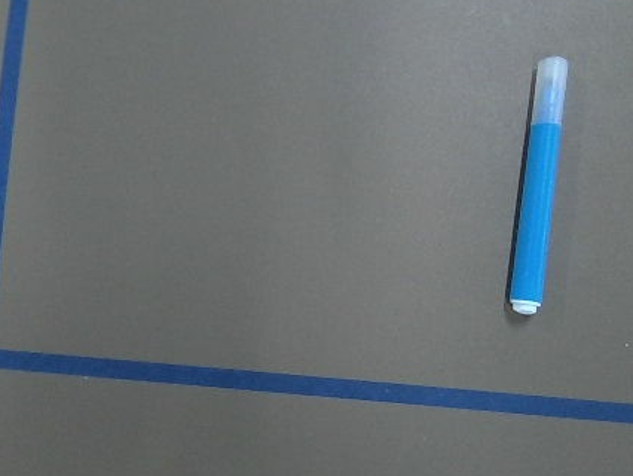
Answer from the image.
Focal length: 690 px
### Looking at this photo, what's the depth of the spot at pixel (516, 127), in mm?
365

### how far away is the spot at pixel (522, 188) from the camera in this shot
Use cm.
36.0

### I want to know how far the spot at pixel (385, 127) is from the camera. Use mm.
368

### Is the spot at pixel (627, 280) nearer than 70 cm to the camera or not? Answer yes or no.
yes

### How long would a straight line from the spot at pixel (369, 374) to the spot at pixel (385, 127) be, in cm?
13.1

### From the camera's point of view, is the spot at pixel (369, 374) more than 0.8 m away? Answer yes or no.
no

